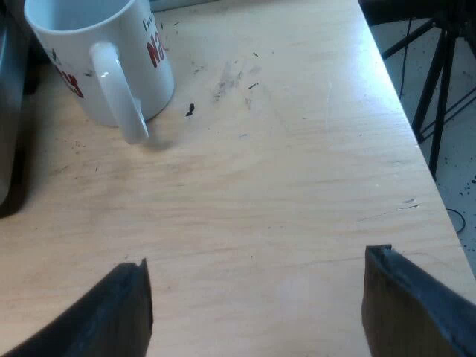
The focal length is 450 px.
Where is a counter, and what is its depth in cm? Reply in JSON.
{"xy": [282, 172], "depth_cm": 33.3}
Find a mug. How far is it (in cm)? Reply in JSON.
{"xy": [97, 59], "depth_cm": 29.5}
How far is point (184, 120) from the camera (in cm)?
37.0
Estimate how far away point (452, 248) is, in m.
0.288
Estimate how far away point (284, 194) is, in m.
0.323
